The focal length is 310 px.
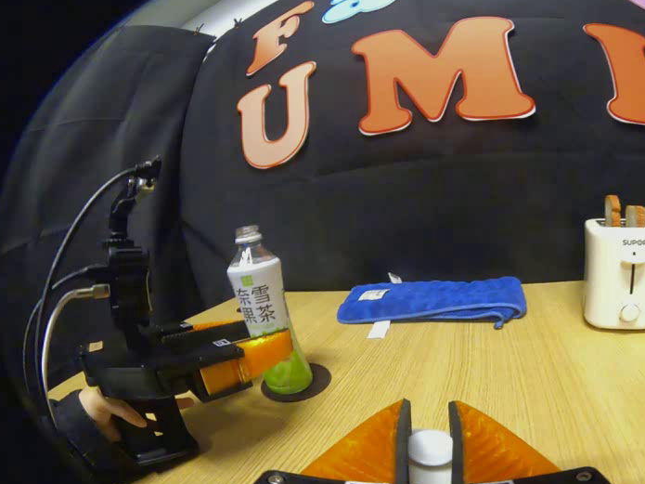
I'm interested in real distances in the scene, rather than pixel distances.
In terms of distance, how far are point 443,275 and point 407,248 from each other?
0.108 m

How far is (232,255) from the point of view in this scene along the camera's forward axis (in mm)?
962

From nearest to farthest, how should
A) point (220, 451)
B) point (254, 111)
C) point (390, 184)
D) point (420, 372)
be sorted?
point (220, 451)
point (420, 372)
point (390, 184)
point (254, 111)

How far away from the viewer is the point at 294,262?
0.846 metres

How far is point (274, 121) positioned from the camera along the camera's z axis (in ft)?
2.521

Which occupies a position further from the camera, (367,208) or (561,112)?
(367,208)

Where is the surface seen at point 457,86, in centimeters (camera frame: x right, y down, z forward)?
(24.5, -38.3, 50.3)

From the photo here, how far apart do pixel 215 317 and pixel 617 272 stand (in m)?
0.824

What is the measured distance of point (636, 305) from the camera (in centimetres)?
21.1

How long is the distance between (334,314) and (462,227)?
0.342m

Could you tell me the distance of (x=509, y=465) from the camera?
0.187ft

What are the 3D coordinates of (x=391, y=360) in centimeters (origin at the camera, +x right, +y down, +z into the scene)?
(8.3, 17.7, 35.5)

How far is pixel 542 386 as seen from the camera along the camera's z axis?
204 millimetres

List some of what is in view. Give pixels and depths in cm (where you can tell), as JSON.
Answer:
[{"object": "folded blue towel", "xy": [433, 301], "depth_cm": 48.7}, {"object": "white teacup lid", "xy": [430, 449]}, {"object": "white toaster", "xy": [628, 273], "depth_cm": 22.3}]

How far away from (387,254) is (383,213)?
111mm

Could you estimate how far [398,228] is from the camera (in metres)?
0.658

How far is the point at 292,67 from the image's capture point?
70.9 centimetres

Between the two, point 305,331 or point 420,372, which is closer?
point 420,372
